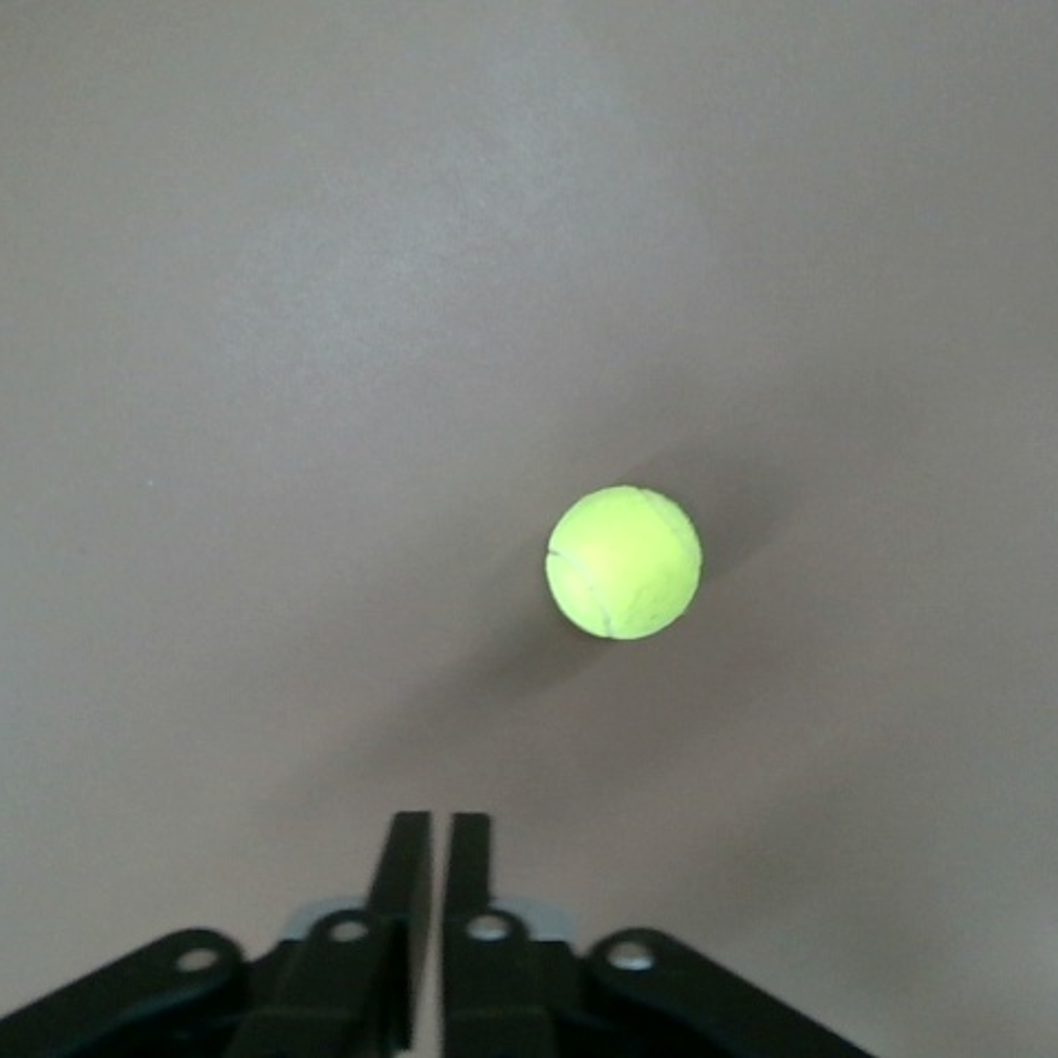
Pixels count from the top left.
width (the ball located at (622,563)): 0.066 metres
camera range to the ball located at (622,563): 0.350 metres
